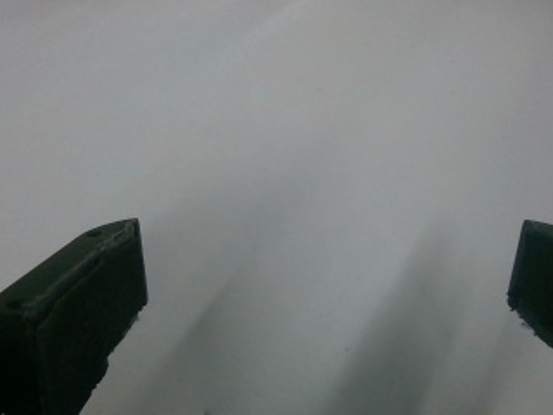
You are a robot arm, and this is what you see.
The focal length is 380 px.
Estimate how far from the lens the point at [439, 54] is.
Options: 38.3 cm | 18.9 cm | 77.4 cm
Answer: 18.9 cm
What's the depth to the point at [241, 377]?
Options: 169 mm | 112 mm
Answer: 112 mm
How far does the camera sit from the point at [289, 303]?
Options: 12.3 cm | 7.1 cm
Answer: 12.3 cm
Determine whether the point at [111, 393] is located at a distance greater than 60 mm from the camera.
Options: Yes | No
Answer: Yes
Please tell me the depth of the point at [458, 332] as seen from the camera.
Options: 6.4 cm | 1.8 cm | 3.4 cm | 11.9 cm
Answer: 11.9 cm
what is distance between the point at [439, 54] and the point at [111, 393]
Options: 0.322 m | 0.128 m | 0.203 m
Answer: 0.203 m
